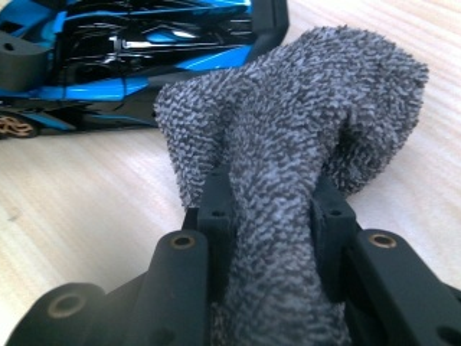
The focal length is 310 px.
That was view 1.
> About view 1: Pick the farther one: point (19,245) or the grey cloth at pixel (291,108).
point (19,245)
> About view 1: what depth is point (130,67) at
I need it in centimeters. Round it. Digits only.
12
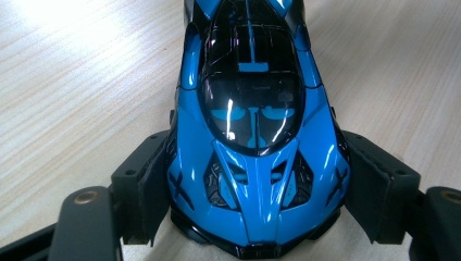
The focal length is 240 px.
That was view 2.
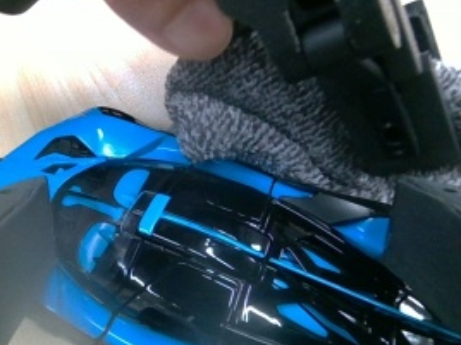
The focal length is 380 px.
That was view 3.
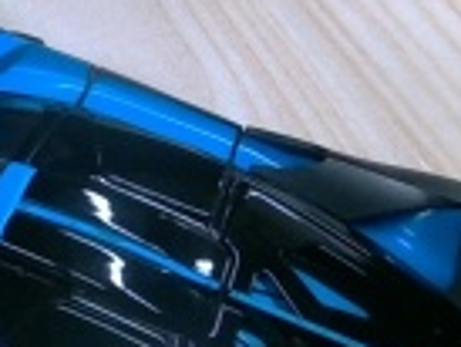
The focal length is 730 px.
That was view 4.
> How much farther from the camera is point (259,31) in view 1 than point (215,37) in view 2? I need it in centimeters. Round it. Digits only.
2
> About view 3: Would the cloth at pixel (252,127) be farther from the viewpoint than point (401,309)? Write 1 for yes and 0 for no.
1
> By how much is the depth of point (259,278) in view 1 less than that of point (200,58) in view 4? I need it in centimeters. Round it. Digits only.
8
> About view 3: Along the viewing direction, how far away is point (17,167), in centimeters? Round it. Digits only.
10
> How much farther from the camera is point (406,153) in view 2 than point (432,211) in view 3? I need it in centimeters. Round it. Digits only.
4
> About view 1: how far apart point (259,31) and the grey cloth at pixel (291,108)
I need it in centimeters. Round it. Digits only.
6
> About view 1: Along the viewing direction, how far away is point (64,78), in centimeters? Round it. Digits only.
12
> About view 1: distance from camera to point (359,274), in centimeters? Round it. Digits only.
6
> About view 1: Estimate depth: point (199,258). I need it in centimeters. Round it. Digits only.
6
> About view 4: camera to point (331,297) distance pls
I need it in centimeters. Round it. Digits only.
8
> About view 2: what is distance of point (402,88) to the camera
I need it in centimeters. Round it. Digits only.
13
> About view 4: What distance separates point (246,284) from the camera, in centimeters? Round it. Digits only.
8
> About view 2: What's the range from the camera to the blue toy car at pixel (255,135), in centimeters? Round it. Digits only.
8
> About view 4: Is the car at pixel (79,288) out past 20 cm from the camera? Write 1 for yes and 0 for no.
0
